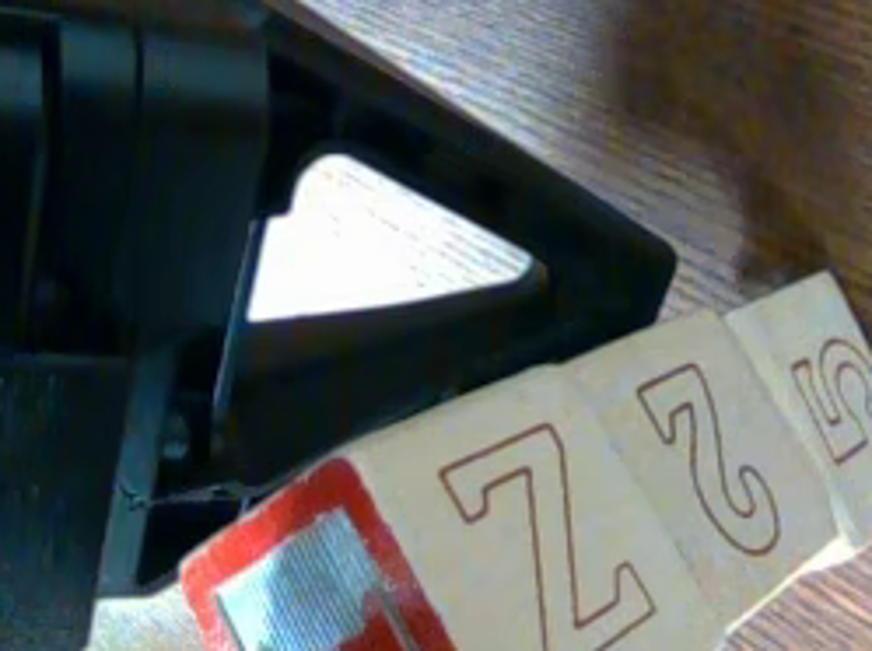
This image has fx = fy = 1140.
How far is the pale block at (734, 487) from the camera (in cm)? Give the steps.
Actual size ≈ 3.1 cm
Edges: (637, 334), (793, 580)
Size in pixels = sqrt((793 - 637)^2 + (580 - 334)^2) = 291 px
Distance = focal length * actual size / size in pixels = 1140 * 3.1 / 291 = 12.1 cm
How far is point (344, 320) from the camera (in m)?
0.148
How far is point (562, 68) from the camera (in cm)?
17.0
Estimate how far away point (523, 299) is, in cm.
14.5
